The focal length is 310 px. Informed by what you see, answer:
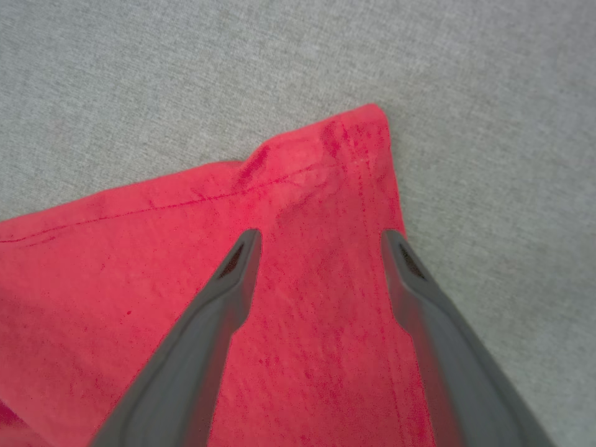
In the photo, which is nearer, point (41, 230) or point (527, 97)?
point (527, 97)

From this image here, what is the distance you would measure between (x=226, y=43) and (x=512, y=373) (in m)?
0.223

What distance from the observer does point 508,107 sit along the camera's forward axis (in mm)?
138

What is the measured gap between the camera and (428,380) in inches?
2.75

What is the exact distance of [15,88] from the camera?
15.8cm

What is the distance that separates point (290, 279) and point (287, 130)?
0.236 ft

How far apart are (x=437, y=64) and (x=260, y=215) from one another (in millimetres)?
111

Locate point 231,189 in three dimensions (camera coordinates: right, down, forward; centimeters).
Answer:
(-3.1, -1.6, 14.2)

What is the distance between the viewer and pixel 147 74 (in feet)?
0.495

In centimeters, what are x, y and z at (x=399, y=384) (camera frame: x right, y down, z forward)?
(5.2, 8.3, 15.3)

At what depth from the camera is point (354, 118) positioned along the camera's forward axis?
137mm

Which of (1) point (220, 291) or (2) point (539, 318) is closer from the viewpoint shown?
(1) point (220, 291)

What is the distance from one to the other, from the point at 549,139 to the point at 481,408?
0.142 meters

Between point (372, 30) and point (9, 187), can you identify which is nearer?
point (372, 30)

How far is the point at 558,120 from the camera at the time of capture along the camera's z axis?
137mm

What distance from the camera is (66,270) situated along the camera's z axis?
15.7 centimetres

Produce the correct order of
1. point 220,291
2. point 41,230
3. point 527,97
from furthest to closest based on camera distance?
point 41,230 → point 527,97 → point 220,291

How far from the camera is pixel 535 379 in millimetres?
151

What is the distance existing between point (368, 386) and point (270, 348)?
0.055m

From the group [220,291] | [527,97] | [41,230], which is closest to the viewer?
[220,291]

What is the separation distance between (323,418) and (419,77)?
0.574 feet

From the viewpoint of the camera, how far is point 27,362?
15.2 cm

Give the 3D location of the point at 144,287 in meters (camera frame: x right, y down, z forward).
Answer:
(-0.075, 0.031, 0.153)
